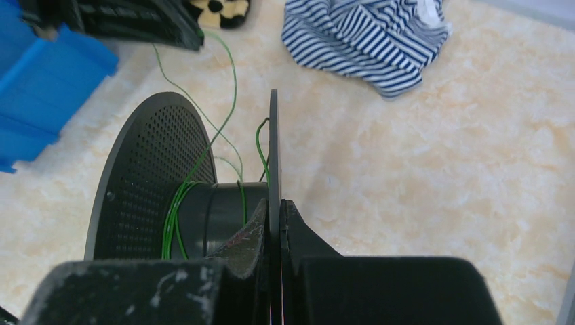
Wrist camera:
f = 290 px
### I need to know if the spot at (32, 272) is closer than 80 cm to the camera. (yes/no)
yes

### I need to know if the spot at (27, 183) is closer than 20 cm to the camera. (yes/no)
no

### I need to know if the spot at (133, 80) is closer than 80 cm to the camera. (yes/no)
yes

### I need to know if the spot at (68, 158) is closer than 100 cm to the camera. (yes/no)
yes

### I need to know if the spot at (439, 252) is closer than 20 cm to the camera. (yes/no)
no

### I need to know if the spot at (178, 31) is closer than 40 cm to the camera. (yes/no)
yes

